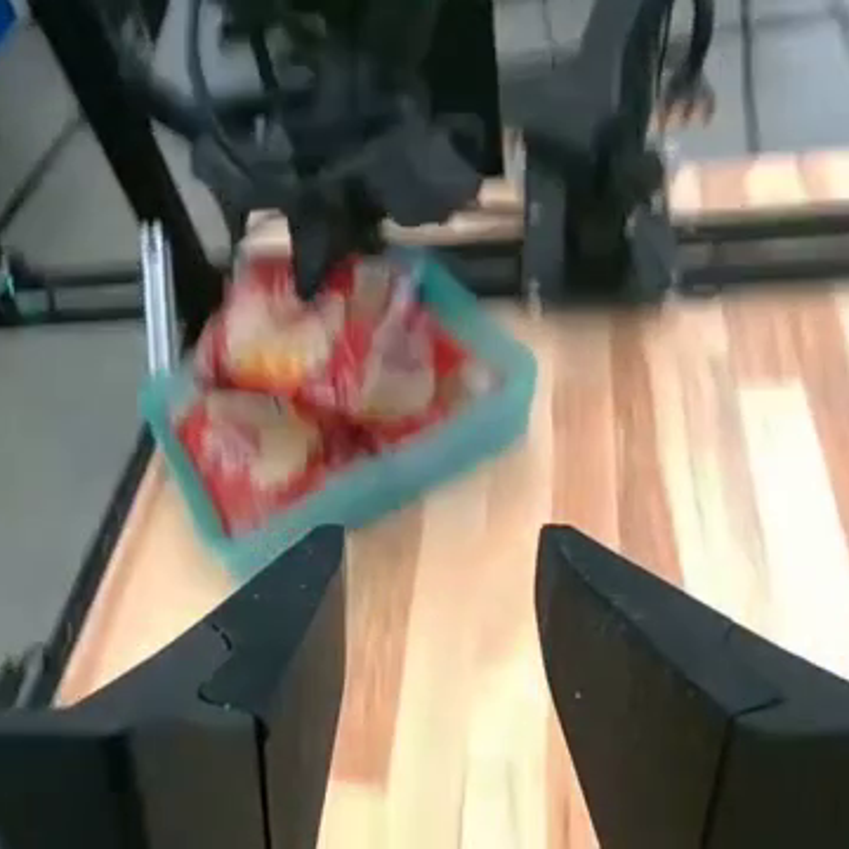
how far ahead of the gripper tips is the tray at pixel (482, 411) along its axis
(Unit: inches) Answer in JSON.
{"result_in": 15.3}
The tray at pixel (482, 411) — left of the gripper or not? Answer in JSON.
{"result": false}
